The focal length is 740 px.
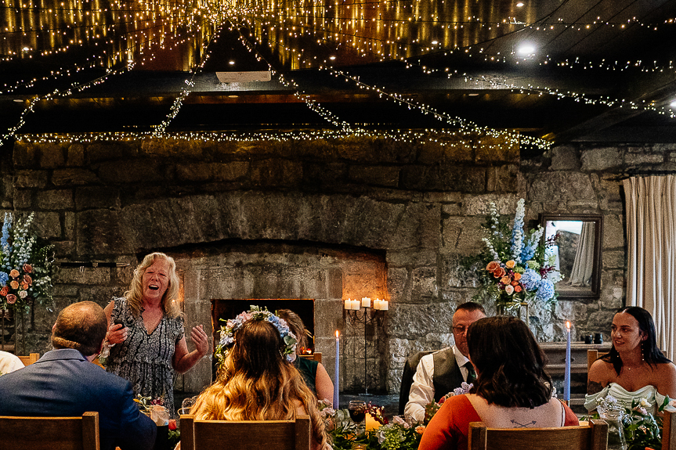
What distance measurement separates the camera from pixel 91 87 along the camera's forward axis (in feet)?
16.3

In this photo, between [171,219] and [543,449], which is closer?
[543,449]

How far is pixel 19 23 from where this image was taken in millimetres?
3892

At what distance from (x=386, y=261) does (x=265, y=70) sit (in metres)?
2.67

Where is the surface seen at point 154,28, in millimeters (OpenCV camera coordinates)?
(-1021, -1079, 4030)

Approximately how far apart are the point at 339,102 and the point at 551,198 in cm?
249

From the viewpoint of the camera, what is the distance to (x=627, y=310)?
3.85 meters

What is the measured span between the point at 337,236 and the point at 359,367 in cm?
126

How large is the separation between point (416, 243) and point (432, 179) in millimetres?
627

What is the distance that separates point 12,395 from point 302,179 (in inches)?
192

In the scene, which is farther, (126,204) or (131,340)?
(126,204)

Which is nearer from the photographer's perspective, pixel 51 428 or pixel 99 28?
pixel 51 428

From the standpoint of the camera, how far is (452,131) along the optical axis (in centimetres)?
705

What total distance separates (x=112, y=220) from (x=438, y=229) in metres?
3.07

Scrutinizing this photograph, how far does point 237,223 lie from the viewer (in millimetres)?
6850

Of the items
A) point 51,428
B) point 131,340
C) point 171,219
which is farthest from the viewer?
point 171,219

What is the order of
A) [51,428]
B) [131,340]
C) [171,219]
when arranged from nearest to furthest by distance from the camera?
[51,428] < [131,340] < [171,219]

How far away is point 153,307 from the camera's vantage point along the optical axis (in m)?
3.87

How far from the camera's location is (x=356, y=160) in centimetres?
704

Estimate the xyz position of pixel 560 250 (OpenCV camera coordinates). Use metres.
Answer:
(2.11, 0.26, 7.45)

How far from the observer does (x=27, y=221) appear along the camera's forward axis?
6603 millimetres

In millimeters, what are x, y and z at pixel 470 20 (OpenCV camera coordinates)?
(701, -1111, 4227)

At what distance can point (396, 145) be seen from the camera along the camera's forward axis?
23.3 feet
